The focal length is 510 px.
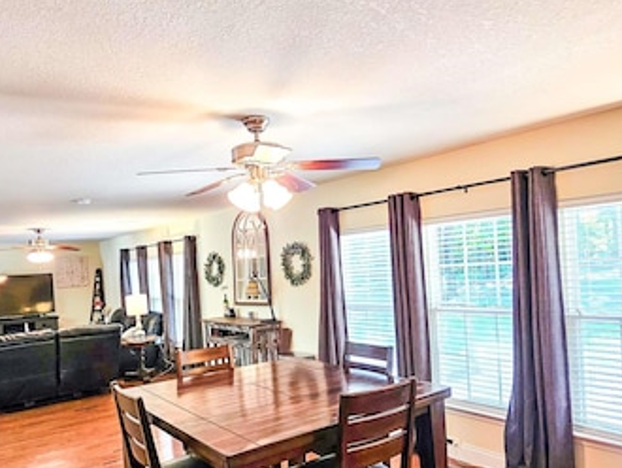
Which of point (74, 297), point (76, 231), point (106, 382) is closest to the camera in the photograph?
point (106, 382)

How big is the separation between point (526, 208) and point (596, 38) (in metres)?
1.47

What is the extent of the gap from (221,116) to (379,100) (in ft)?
2.67

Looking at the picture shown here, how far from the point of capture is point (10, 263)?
10.2 metres

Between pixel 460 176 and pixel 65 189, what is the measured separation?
3.38m

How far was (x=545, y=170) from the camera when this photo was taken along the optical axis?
3327mm

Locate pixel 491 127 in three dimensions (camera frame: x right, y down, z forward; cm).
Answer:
(110, -65, 333)

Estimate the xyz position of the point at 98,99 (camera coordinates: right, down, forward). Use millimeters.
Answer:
(-975, -609, 2326)

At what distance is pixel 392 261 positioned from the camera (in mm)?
4194

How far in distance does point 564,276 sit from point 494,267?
1.63ft

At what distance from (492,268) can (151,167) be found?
262 centimetres

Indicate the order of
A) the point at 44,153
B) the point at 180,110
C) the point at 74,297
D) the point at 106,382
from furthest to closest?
the point at 74,297 > the point at 106,382 > the point at 44,153 > the point at 180,110

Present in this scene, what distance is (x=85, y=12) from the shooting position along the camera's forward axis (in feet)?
5.18

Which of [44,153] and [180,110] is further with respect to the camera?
[44,153]

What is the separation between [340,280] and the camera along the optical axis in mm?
4794

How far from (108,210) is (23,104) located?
405 cm

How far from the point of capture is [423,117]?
3.01 meters

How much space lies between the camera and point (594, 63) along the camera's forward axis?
233 centimetres

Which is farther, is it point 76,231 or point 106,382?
point 76,231

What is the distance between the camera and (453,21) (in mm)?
1845

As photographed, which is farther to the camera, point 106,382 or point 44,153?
point 106,382

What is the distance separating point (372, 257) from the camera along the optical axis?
15.4ft

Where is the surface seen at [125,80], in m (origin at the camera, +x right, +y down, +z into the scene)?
(-0.78, -0.63, 2.14)
